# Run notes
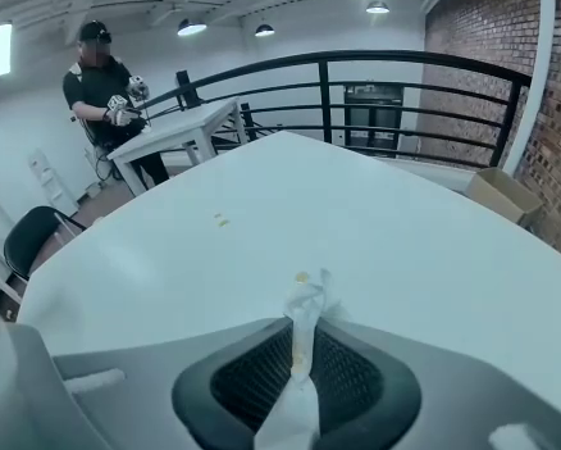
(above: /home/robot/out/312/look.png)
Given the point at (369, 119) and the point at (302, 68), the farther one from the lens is the point at (369, 119).
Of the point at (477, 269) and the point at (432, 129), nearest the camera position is the point at (477, 269).
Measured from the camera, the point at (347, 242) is 0.15 meters away.
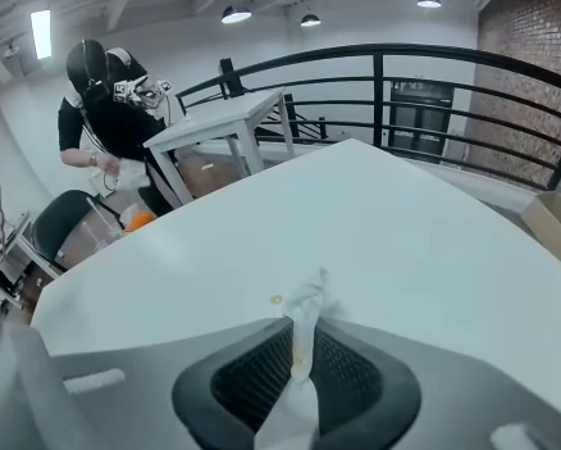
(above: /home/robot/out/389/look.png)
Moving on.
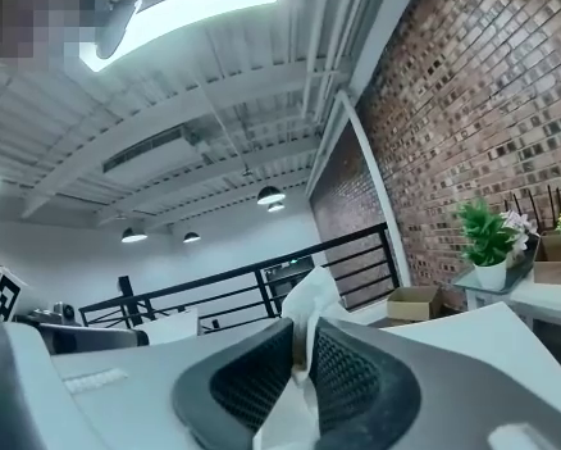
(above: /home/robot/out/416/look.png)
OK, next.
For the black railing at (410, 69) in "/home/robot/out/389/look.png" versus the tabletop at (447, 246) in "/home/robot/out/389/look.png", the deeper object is the black railing.
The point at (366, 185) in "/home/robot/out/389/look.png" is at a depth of 0.19 meters.
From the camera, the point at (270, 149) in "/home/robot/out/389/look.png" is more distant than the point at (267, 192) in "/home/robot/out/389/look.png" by 1.79 meters.
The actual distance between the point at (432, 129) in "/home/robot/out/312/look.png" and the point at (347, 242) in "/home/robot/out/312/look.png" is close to 4.31 meters.
